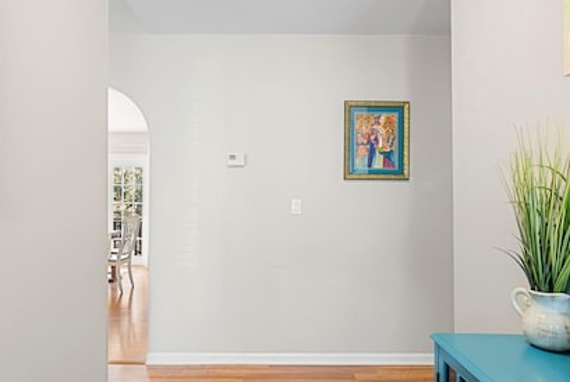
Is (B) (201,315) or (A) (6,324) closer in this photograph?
(A) (6,324)

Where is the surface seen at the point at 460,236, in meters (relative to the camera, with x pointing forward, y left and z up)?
(2.06, -0.82, -0.21)

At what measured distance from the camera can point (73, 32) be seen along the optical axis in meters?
1.81

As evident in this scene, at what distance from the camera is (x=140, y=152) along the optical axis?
836 cm

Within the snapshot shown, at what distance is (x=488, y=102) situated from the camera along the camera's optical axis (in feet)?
5.97

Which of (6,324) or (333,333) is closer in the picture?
(6,324)

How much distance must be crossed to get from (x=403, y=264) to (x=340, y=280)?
493 mm

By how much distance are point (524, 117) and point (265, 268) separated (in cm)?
219

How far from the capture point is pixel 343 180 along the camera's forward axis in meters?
3.35

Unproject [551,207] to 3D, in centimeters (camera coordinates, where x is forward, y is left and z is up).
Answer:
(122, -73, -5)

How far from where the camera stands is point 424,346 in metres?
3.31

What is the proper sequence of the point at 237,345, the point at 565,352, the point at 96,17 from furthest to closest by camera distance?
the point at 237,345
the point at 96,17
the point at 565,352

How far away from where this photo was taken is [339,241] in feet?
10.9

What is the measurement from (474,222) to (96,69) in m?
1.83

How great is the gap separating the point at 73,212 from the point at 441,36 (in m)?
2.92

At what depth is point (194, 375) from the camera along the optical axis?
3023mm

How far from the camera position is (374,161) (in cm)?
336

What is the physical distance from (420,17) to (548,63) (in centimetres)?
183

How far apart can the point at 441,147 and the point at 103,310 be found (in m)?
2.61

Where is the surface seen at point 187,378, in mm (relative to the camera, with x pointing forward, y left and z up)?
(2974, 671, -1292)

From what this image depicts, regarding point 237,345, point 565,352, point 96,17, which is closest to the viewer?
point 565,352

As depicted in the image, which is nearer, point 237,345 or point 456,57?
point 456,57

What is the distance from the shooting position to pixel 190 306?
10.8 ft
